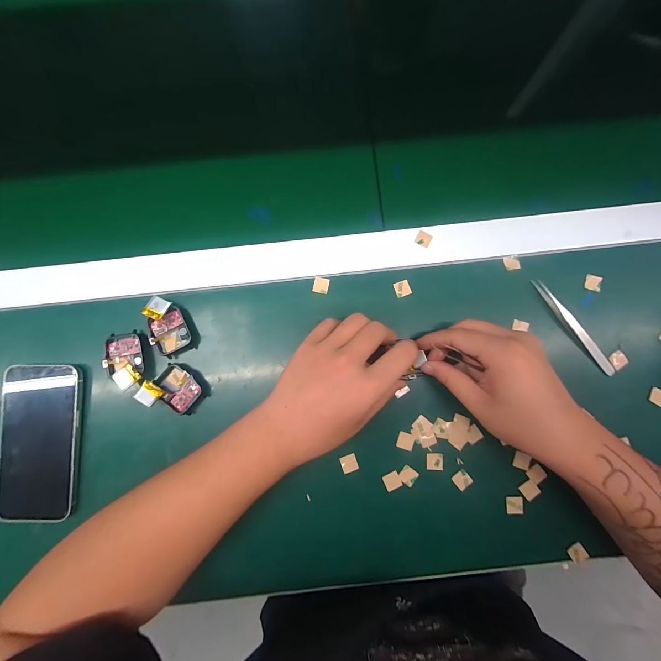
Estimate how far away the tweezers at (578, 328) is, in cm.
30.7
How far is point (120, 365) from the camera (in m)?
0.289
